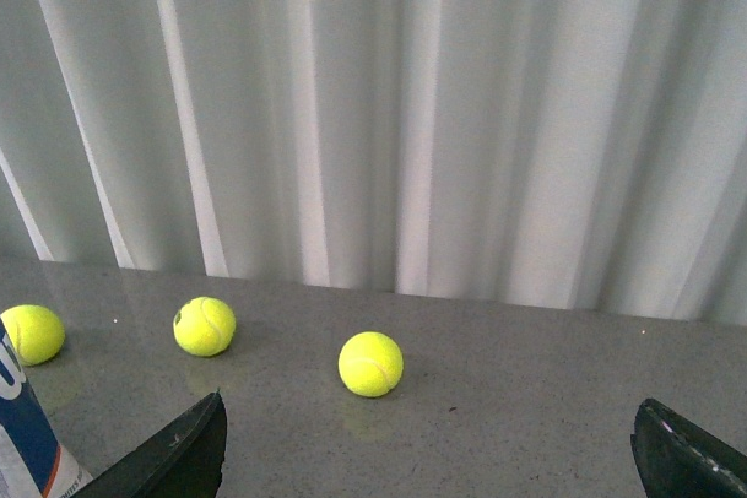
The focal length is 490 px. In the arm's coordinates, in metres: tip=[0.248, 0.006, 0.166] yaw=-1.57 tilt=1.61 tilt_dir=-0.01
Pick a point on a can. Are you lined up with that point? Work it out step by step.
Can: pixel (20, 443)
Spot straight below the gripper: below the picture
Gap right in the picture ≈ -0.210 m
Gap up in the picture ≈ 0.121 m
Picture right, in the arm's axes = (cos(yaw), sin(yaw)) = (cos(-1.57), sin(-1.57)) = (0.001, -1.000)
Picture up, in the arm's axes = (-sin(yaw), cos(yaw)) = (1.000, 0.001)
Move = gap right × picture right + gap up × picture up = -0.210 × (0.001, -1.000) + 0.121 × (1.000, 0.001) = (0.121, 0.210) m
New position = tip + move = (0.248, 0.006) + (0.121, 0.210) = (0.369, 0.216) m
Distance to move = √(0.121² + 0.210²) = 0.242 m
Lined up (within 0.02 m)? 0.242 ≥ 0.02, so no
